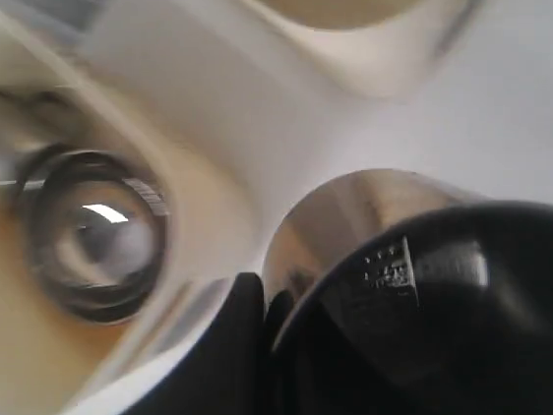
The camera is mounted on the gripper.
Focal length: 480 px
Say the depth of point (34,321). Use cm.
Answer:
About 32 centimeters.
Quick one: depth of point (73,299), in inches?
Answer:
12 inches.
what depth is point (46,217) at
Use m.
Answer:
I'd say 0.32 meters.
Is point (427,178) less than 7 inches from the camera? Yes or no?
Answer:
no
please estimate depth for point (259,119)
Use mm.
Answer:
It's roughly 360 millimeters from the lens.
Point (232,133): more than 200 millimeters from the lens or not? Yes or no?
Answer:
yes
